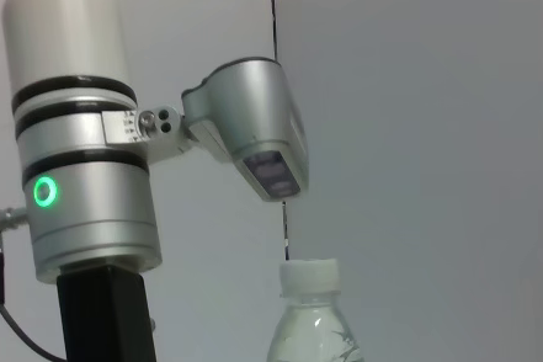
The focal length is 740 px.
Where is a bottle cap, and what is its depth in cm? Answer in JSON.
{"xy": [304, 277], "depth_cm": 39.2}
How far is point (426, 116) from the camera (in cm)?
75.0
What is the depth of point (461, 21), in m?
0.70
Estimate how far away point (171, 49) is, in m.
0.90
